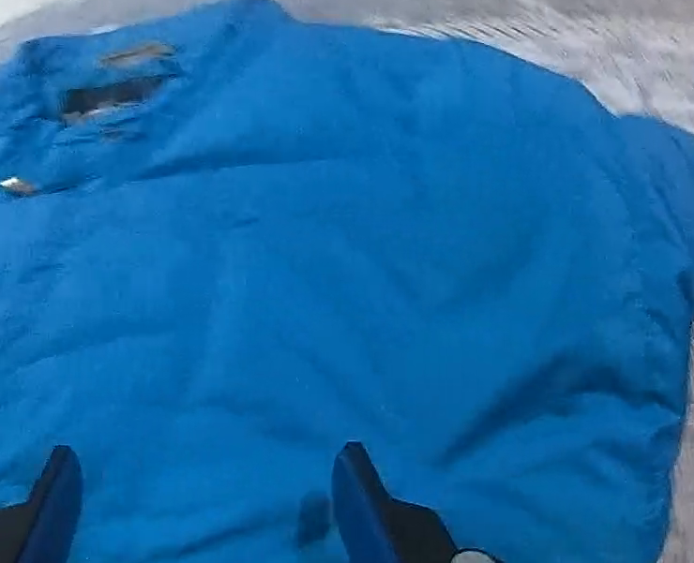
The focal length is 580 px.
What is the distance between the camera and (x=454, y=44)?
0.740 feet

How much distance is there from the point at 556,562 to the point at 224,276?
126 mm

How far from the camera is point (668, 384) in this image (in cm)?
11.9

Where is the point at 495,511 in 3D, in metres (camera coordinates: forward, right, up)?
(0.120, 0.036, -0.050)

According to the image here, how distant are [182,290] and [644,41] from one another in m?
0.250

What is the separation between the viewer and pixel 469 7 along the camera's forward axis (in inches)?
10.91

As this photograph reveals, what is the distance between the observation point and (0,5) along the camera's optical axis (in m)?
0.456

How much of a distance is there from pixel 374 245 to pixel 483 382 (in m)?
0.056

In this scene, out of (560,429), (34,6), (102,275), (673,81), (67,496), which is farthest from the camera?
(34,6)

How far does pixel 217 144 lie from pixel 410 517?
176mm

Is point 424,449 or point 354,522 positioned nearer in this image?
point 354,522

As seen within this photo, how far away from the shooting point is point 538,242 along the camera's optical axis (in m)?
0.155

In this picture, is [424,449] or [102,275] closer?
[424,449]

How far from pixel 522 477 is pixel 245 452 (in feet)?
0.236

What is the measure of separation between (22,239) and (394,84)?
0.166 m

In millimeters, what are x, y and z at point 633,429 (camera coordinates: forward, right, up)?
(117, 67, -32)

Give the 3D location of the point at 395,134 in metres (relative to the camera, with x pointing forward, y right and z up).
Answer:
(0.205, 0.019, 0.053)

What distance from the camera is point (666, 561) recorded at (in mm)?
135

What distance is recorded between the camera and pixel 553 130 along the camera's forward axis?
17.8 centimetres

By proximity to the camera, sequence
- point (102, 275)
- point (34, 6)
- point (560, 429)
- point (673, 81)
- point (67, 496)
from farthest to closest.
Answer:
point (34, 6) → point (673, 81) → point (102, 275) → point (560, 429) → point (67, 496)

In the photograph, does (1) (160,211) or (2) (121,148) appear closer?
(1) (160,211)

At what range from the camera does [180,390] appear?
0.158m

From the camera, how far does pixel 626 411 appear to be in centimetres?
12.0
